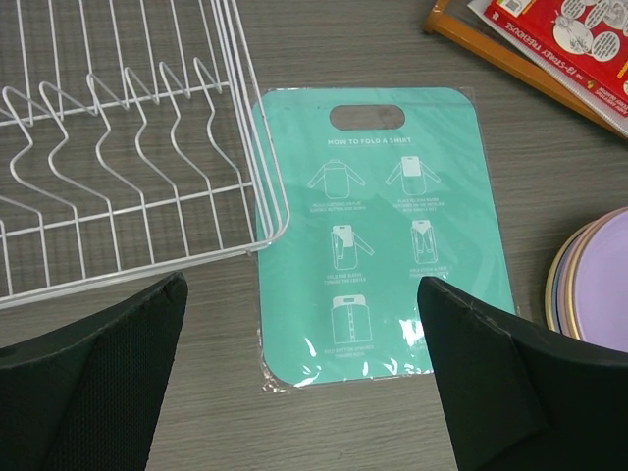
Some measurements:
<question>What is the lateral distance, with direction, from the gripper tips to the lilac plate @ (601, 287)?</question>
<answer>Right 274 mm.</answer>
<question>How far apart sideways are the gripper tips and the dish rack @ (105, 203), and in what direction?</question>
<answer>Left 195 mm.</answer>
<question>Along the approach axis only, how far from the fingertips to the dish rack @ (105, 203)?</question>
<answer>179 mm.</answer>
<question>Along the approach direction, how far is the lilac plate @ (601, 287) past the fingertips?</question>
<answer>110 mm.</answer>
